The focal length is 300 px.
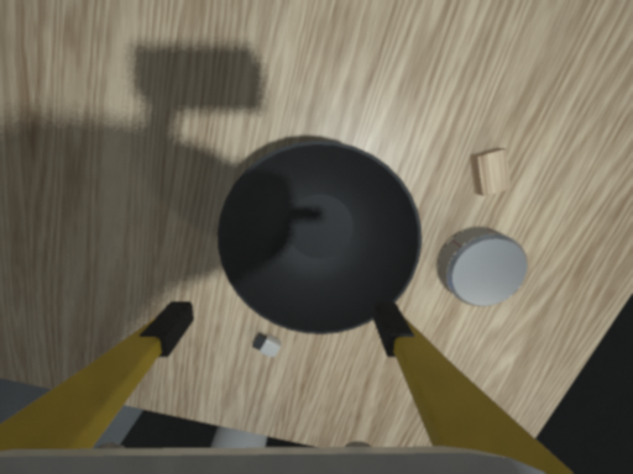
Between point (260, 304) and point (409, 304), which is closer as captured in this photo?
point (260, 304)

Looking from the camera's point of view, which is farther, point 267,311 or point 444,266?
point 444,266

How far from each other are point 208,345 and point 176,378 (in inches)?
2.94

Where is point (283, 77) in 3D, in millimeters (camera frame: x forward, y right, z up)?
(294, -32, 158)

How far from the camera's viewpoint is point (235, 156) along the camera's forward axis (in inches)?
12.49

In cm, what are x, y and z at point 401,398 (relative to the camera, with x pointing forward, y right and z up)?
(41.1, 11.7, -22.4)

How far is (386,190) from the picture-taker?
0.29 meters

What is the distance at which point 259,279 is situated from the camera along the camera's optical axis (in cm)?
31.6

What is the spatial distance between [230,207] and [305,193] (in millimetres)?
87

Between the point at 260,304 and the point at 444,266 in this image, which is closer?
the point at 260,304

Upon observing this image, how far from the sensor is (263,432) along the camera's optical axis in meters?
0.43

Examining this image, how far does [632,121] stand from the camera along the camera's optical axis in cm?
30.0

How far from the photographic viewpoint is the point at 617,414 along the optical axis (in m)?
1.39

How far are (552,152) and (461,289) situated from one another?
171mm

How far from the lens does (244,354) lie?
39.4 cm

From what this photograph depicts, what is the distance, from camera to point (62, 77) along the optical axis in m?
0.30

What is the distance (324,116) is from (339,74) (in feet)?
0.13
